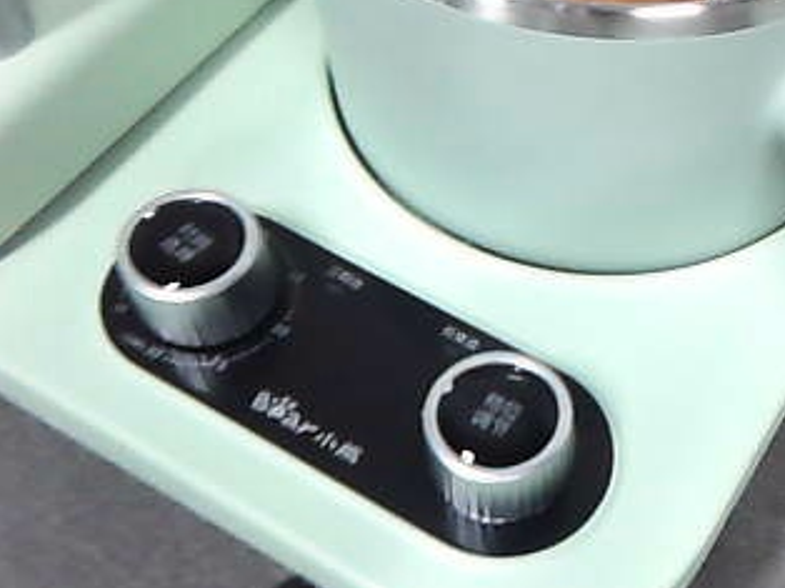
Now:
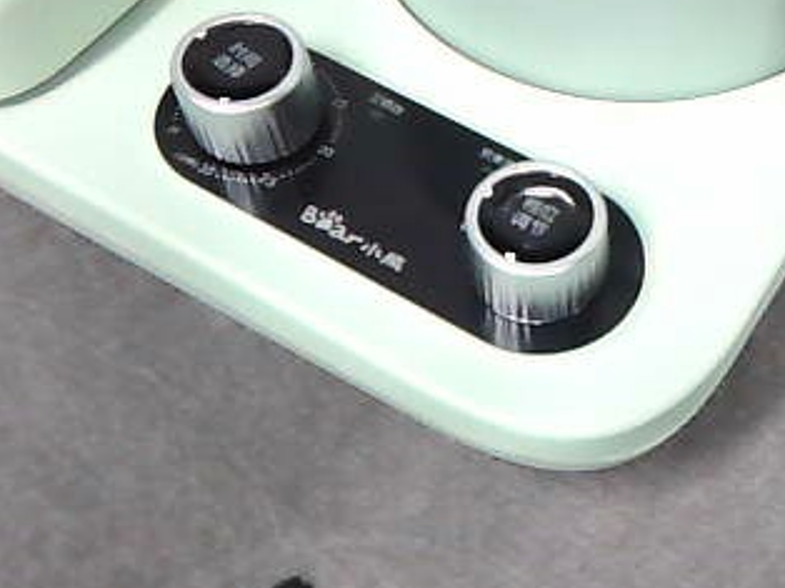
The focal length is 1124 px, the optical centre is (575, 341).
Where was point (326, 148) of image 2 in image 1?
[281, 327]
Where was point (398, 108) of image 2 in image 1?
[358, 283]
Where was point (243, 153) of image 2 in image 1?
[193, 336]
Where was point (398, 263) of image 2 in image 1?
[354, 455]
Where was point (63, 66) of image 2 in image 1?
[8, 237]
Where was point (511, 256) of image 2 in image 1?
[470, 458]
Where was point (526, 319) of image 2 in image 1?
[488, 518]
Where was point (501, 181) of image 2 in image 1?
[462, 374]
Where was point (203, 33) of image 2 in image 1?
[151, 213]
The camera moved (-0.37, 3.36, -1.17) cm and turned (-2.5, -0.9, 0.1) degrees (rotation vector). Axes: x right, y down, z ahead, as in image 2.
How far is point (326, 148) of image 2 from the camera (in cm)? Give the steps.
Match in image 1: (281, 327)
Lens distortion: small
With the camera's turn undone = (281, 327) rotated by (2.5, 0.9, -0.1) degrees = (299, 279)
Parallax in y = 279 - 148 = 131 px
Pixels from centre = 279 - 341 = -62 px
Depth = (focal length * move down - pixels from centre * move ahead) / parallax = (1124 * 3.36 - (-62) * (-1.17)) / 131 = (3776.64 - 72.54) / 131 = 3704.1 / 131 = 28.3 cm
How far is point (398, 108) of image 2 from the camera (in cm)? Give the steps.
Match in image 1: (358, 283)
Lens distortion: small
With the camera's turn undone = (358, 283) rotated by (2.5, 0.9, -0.1) degrees = (375, 234)
Parallax in y = 234 - 108 = 126 px
Pixels from centre = 234 - 341 = -107 px
Depth = (focal length * move down - pixels from centre * move ahead) / parallax = (1124 * 3.36 - (-107) * (-1.17)) / 126 = (3776.64 - 125.19) / 126 = 3651.45 / 126 = 29.0 cm
